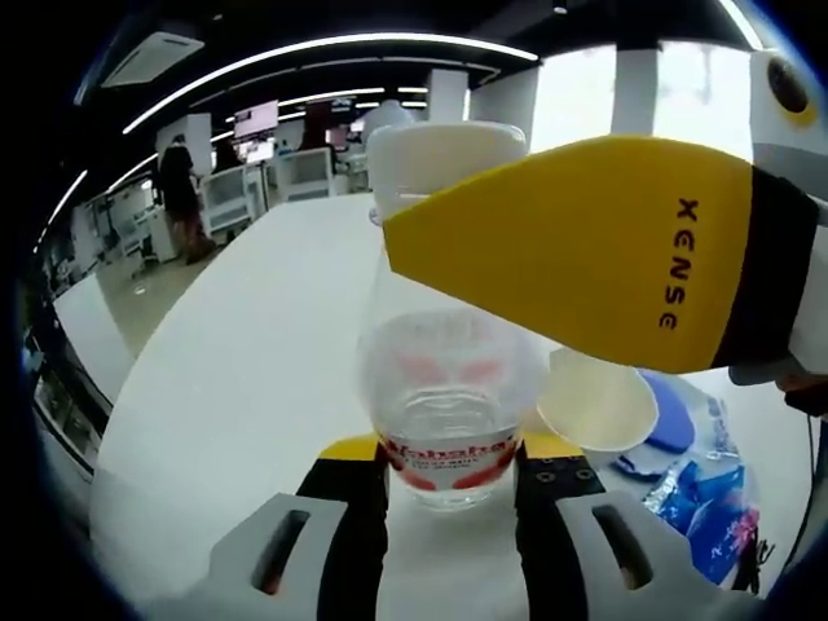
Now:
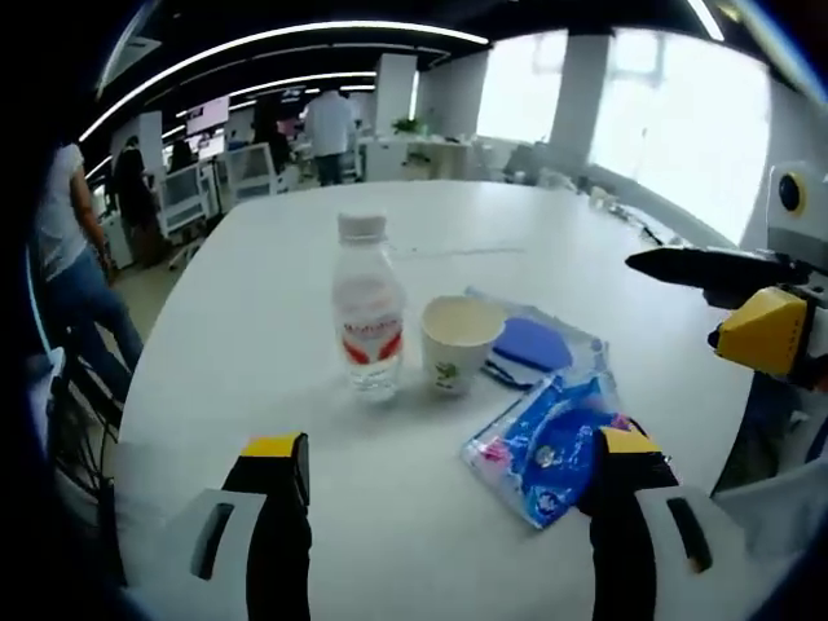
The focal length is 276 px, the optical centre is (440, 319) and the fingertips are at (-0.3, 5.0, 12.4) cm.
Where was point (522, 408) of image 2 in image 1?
[654, 506]
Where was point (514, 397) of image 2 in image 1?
[641, 494]
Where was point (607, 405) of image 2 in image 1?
[742, 499]
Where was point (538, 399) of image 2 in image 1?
[671, 495]
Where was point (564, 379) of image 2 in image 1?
[699, 468]
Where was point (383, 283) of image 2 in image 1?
[488, 334]
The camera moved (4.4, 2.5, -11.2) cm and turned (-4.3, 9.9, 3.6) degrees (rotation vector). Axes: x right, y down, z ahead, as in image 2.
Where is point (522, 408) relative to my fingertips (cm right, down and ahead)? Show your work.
Match in image 1: (654, 506)
Lens distortion: too large to triangulate
Depth by eye: about 25.1 cm
Right of the camera: about 7.9 cm
Down from the camera: about 8.6 cm
Offset = (right, down, depth) - fingertips = (7.9, 8.6, 25.1) - (-0.3, 5.0, 12.4) = (8.2, 3.6, 12.7) cm
Is that point where the fingertips would close? no
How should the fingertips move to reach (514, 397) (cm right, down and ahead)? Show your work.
Match in image 1: (641, 494)
Lens distortion: too large to triangulate
Depth by eye: about 27.5 cm
Right of the camera: about 7.7 cm
Down from the camera: about 8.2 cm
Offset = (right, down, depth) - fingertips = (7.7, 8.2, 27.5) - (-0.3, 5.0, 12.4) = (8.0, 3.2, 15.1) cm
Is that point where the fingertips would close? no
